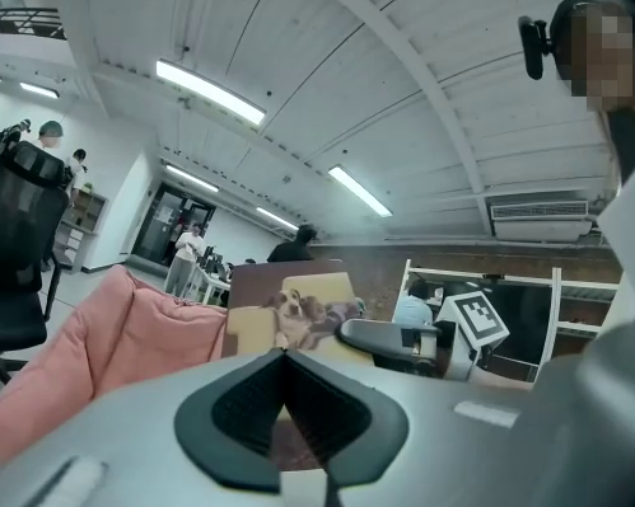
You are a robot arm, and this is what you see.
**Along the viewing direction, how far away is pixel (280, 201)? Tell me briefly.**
The camera sees pixel (280, 201) at a depth of 182 inches.

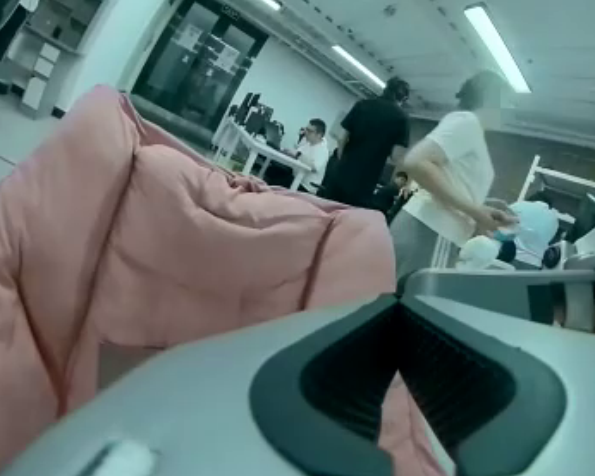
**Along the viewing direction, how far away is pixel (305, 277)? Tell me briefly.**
The camera sees pixel (305, 277) at a depth of 21 inches.

